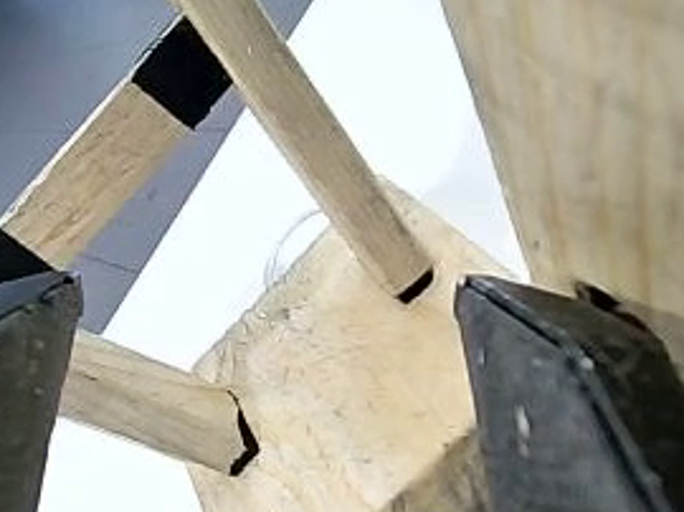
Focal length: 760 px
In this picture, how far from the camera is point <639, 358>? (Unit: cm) Its depth is about 6.9 cm.
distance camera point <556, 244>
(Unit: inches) 3.6 in from the camera.
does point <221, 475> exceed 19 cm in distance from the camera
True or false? True
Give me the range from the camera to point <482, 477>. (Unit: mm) 98 mm or so.
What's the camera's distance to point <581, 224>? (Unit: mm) It's roughly 83 mm from the lens.
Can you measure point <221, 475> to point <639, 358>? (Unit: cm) Looks like 24.4 cm.
